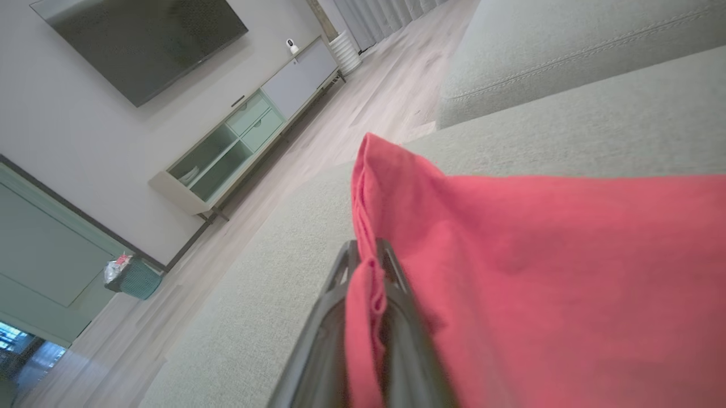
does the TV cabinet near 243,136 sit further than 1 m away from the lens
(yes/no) yes
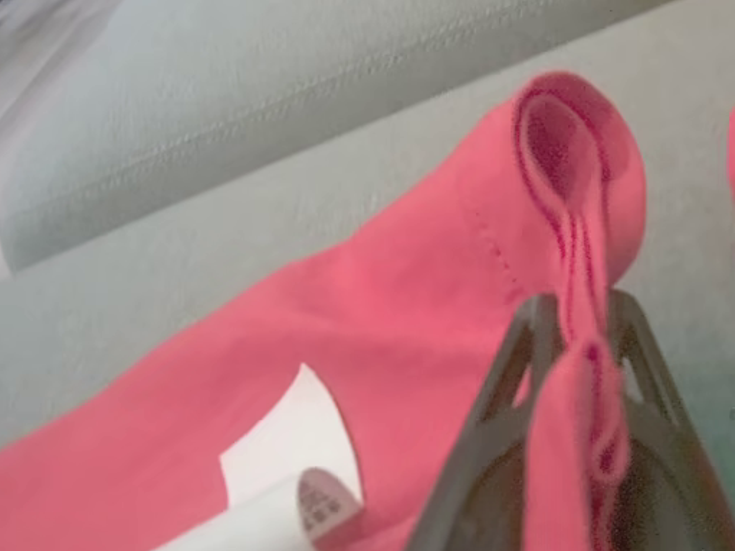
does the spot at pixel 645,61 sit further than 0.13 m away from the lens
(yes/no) yes
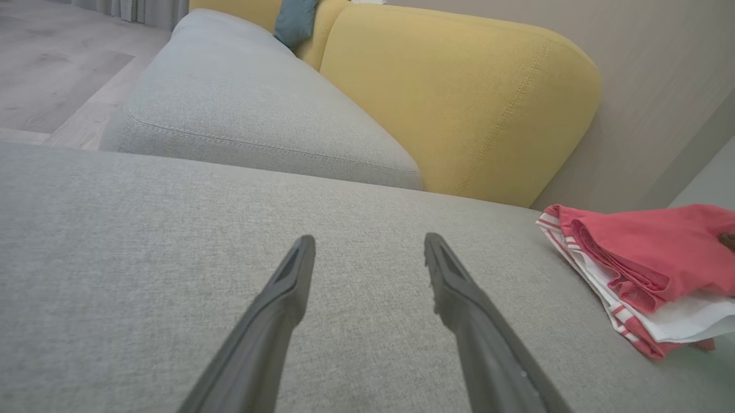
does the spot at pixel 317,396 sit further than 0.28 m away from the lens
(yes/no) no
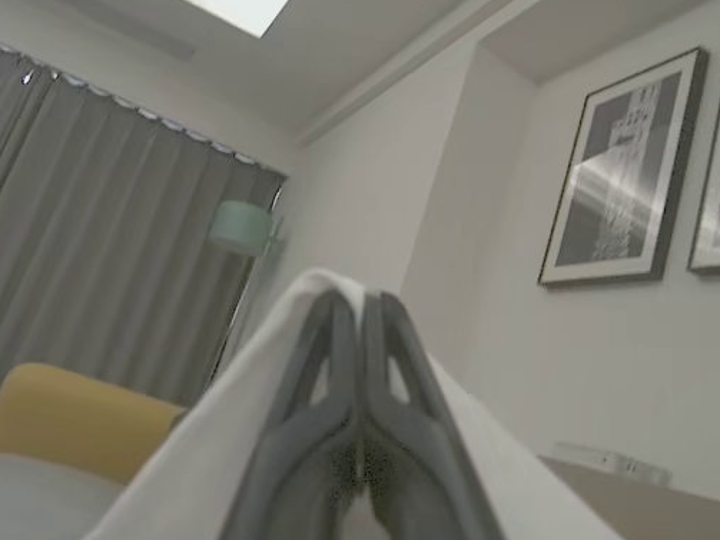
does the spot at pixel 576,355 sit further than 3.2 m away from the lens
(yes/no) no
